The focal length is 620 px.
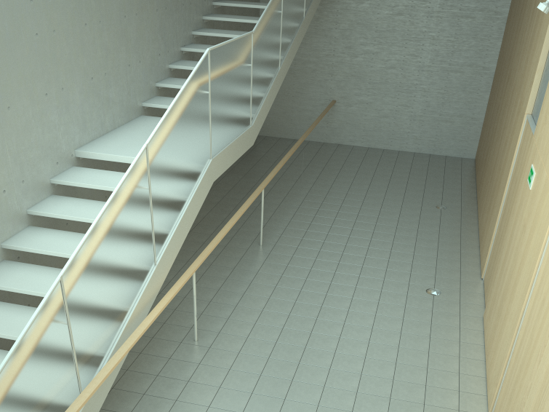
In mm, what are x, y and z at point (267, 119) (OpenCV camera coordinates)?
(-160, -1774, 14500)

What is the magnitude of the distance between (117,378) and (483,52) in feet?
33.2

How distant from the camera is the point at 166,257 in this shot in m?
5.76

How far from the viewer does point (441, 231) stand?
9.81 meters

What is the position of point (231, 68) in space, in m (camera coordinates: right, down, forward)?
(-0.46, -1.38, 7.24)

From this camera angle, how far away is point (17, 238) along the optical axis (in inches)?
238

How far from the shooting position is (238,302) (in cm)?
736

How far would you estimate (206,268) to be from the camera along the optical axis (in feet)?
26.9

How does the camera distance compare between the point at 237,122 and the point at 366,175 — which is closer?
the point at 237,122

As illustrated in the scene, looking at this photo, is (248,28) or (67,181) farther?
(248,28)

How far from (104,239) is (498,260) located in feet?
15.4

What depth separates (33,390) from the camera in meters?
3.77

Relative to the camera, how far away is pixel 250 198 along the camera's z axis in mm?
8182

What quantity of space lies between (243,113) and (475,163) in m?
6.88

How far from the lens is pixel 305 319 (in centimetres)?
705

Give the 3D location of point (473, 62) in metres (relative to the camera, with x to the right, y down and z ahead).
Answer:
(3.82, -2.60, 13.18)

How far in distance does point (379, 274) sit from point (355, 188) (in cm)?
346

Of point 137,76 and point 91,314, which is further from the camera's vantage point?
point 137,76

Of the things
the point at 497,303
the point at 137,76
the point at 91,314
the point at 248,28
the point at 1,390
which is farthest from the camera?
the point at 248,28

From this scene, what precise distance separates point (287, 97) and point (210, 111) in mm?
7743

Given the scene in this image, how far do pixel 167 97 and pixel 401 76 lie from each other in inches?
237

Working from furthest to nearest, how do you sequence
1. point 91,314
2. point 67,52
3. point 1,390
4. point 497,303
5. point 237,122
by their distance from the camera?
point 237,122 → point 67,52 → point 497,303 → point 91,314 → point 1,390

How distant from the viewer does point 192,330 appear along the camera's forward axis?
22.0 ft
